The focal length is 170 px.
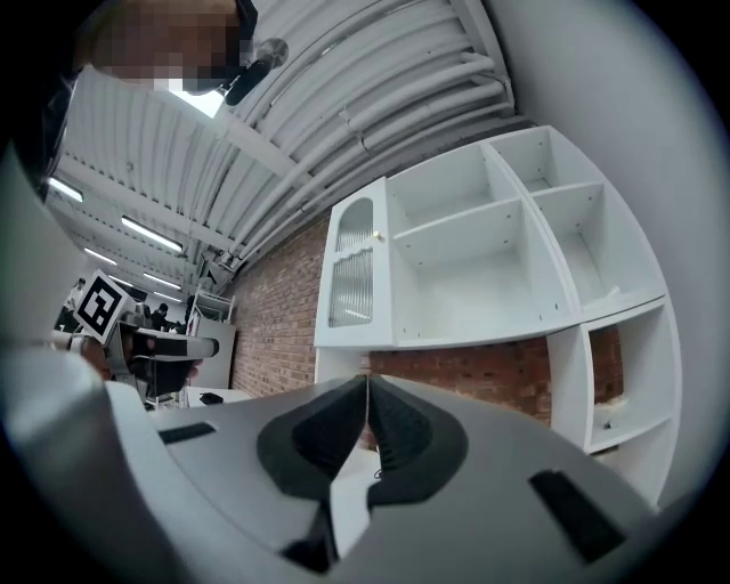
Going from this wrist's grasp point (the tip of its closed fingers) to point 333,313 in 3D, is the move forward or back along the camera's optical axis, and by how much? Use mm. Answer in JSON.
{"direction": "forward", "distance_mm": 467}

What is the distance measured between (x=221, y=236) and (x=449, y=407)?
381.1 centimetres

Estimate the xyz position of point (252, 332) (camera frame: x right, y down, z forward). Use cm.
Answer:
(-132.6, 49.9, 178.9)

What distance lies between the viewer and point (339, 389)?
89 mm

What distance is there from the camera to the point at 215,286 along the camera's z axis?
3244 millimetres

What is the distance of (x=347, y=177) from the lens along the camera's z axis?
129.2 centimetres

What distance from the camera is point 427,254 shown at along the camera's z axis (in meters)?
0.60

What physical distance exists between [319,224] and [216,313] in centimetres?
300.4

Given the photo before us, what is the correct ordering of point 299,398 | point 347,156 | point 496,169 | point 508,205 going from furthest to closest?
point 347,156 > point 496,169 > point 508,205 > point 299,398

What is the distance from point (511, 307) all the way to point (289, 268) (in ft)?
5.73

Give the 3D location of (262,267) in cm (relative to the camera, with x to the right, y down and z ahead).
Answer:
(-145.1, -32.1, 222.2)

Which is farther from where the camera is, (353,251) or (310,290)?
(310,290)

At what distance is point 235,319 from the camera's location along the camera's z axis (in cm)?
237.8

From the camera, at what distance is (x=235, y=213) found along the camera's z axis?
2147mm

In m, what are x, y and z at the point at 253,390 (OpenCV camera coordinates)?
(-1.124, 1.014, 1.413)

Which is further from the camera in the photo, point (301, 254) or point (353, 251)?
point (301, 254)

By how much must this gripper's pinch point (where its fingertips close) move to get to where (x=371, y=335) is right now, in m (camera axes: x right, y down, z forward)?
(0.022, 0.068, 0.339)

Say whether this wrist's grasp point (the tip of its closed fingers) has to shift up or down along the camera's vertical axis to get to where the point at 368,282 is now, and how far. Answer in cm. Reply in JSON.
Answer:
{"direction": "up", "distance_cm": 7.7}

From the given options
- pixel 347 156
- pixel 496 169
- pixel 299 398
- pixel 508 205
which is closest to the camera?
pixel 299 398

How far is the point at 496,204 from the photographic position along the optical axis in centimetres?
37.0

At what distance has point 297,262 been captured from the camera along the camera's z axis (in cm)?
158.3

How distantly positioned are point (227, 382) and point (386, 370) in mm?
2347

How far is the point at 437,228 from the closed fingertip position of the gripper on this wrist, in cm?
49.4

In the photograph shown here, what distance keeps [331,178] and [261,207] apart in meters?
0.85

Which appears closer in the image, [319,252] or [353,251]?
[353,251]

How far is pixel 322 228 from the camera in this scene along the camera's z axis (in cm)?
151.8

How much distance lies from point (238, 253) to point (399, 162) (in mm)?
2739
